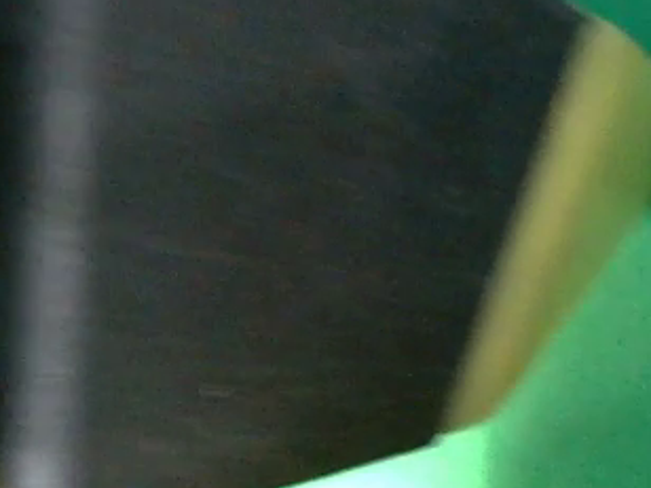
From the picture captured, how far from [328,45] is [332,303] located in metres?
0.018

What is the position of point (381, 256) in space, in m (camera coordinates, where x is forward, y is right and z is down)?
(0.056, 0.004, 0.001)

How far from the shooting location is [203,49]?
4.6 cm

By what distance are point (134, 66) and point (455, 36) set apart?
1.9 centimetres

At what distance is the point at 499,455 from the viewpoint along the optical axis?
4.12 inches

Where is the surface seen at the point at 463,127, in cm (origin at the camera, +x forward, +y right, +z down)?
(5.2, 0.9, -0.7)

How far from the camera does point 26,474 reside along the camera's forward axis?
64 millimetres

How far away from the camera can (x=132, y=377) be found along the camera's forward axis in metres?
0.057

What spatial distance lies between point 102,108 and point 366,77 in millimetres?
15

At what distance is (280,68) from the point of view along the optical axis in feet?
0.156

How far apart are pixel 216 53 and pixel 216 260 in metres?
0.014

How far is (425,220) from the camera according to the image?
0.055 m

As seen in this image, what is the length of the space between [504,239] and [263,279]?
0.017m

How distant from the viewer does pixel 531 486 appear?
0.334ft

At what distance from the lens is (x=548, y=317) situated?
0.064 m

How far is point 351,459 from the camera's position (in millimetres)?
67

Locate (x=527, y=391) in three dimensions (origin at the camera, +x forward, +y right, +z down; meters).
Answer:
(0.102, 0.025, 0.019)
